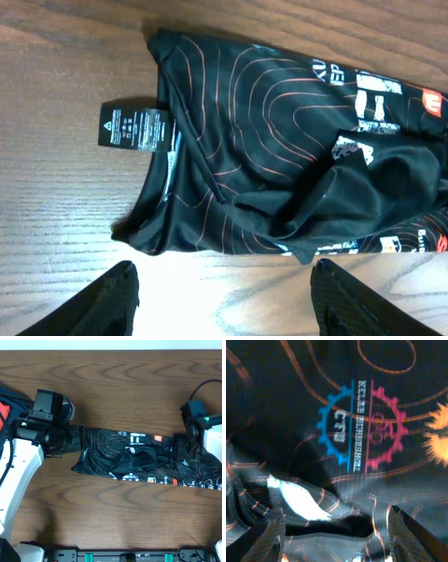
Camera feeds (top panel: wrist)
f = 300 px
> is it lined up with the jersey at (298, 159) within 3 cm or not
No
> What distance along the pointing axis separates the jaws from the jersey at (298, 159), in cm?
The fingertips would come level with the jersey at (298, 159) after a forward move of 15.6 cm.
